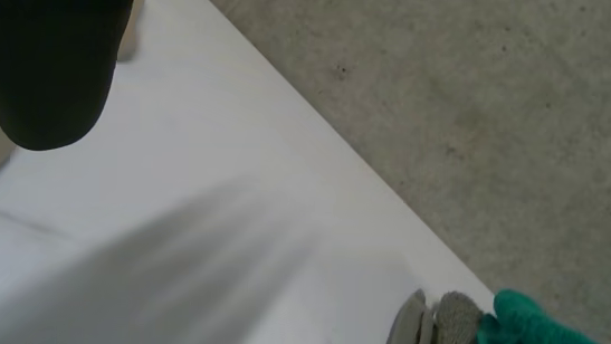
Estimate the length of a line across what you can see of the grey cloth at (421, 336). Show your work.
Physical size ≈ 6.8 cm
Opposite edges: (389, 335), (475, 338)
Size in the image = √((475 - 389)² + (338 - 335)²) = 86 px
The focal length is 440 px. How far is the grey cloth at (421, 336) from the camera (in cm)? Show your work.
Distance from the camera = focal length × physical size / size in the image = 440 × 6.8 / 86 = 34.8 cm
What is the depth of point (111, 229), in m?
0.251
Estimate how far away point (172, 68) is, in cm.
45.0
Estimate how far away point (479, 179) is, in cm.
64.7
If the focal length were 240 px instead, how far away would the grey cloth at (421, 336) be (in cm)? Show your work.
Distance from the camera = focal length × physical size / size in the image = 240 × 6.8 / 86 = 19.0 cm
